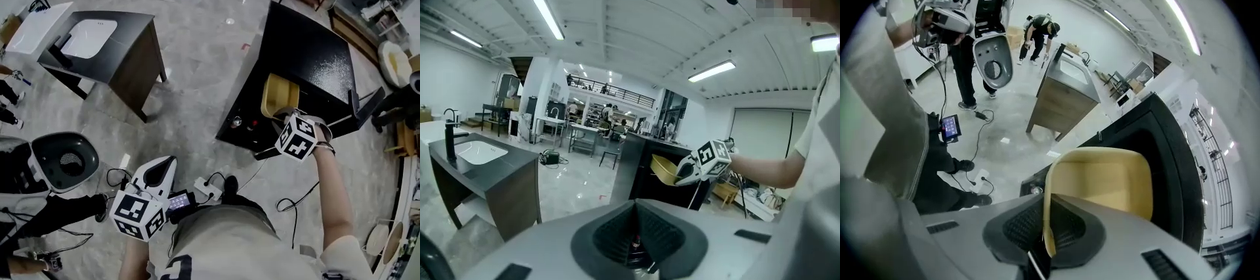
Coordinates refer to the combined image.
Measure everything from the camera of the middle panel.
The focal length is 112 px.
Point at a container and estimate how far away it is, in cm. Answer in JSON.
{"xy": [662, 168], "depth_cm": 38.9}
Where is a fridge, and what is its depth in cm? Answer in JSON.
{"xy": [639, 166], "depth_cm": 45.2}
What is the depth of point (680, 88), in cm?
340.9
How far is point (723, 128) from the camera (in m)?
2.949
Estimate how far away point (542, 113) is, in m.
2.693
